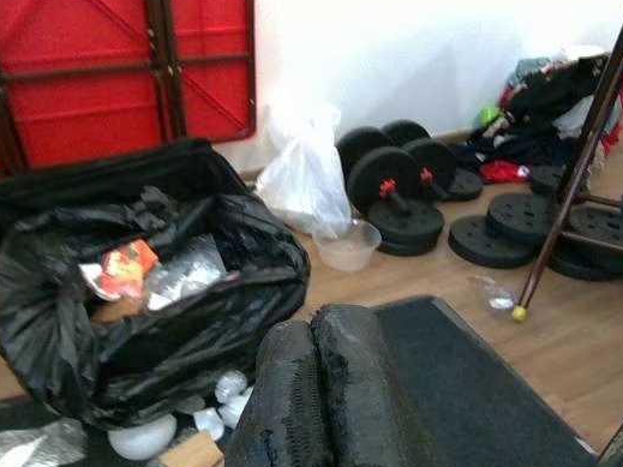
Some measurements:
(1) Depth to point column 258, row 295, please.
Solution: 80.5 cm
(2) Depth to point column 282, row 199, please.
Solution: 128.5 cm
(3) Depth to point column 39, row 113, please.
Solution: 106.7 cm
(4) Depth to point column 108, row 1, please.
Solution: 103.5 cm
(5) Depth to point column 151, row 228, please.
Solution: 90.1 cm
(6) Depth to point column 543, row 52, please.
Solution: 182.7 cm
